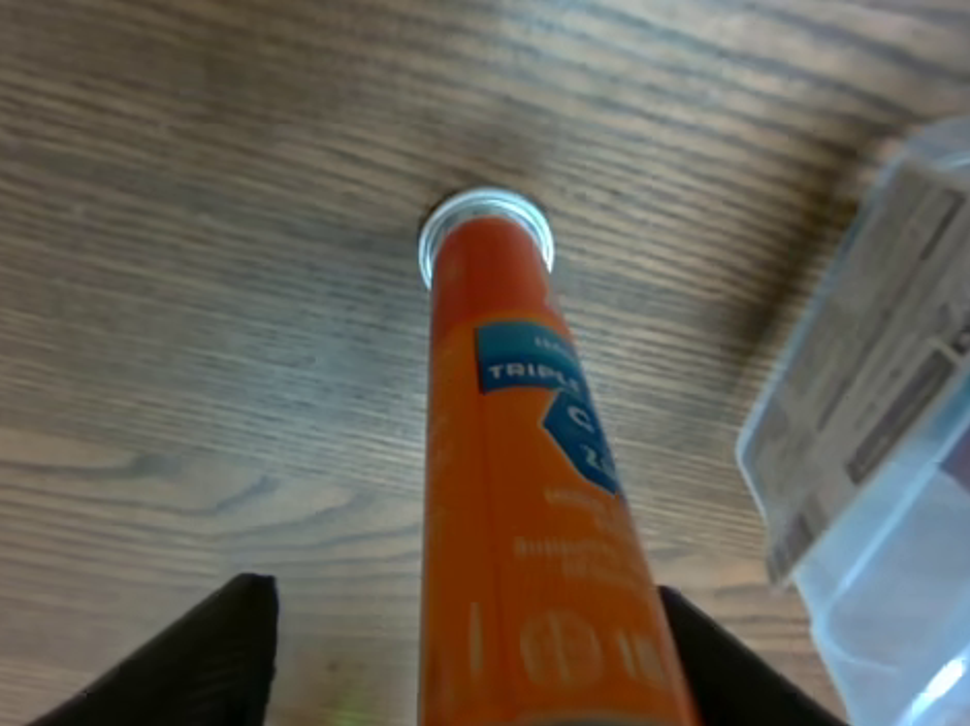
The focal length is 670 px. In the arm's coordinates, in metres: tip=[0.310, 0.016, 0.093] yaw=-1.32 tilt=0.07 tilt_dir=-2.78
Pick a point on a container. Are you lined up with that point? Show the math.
Container: at (925, 442)
Spot straight below the gripper: (448, 308)
Gap right in the image ≈ 0.088 m
Gap up in the image ≈ 0.006 m (as if seen from straight overhead; perspective puts the point's pixel below the landing spot)
Image right, in the arm's axes = (cos(yaw), sin(yaw)) = (cos(-1.32), sin(-1.32)) = (0.248, -0.969)
Image up, in the arm's axes = (-sin(yaw), cos(yaw)) = (0.969, 0.248)
Move = gap right × image right + gap up × image up = 0.088 × (0.248, -0.969) + 0.006 × (0.969, 0.248) = (0.028, -0.084) m
Goal = tip + move = (0.310, 0.016) + (0.028, -0.084) = (0.338, -0.068) m
Distance to move = √(0.028² + (-0.084)²) = 0.089 m
Lined up (within 0.02 m)? 0.089 ≥ 0.02, so no
